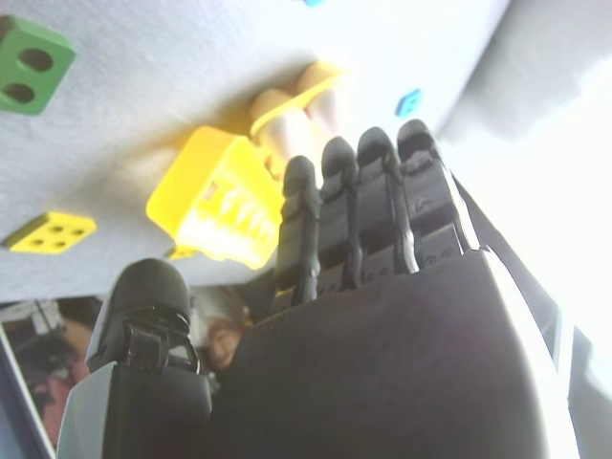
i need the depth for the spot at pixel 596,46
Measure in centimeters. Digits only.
33.9
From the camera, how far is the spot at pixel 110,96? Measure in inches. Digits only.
7.0
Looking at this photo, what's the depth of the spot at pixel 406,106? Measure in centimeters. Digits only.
39.6
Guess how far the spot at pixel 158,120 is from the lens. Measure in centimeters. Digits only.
21.2
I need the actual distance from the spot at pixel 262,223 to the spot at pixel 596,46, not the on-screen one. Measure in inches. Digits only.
16.5
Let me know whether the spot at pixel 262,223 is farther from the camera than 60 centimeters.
No.
